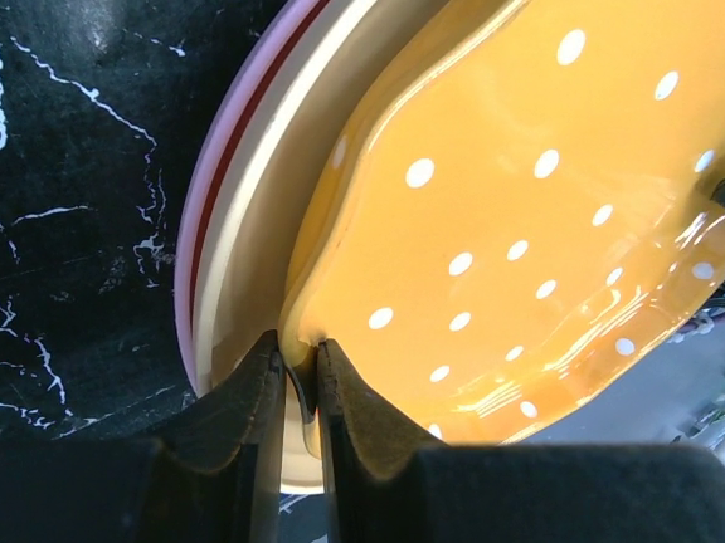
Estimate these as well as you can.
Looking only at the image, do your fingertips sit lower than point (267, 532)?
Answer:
No.
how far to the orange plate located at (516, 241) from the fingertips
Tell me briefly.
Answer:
Approximately 0.074 m.
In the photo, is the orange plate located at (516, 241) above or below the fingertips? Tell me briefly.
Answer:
In the photo, the orange plate located at (516, 241) is above the fingertips.
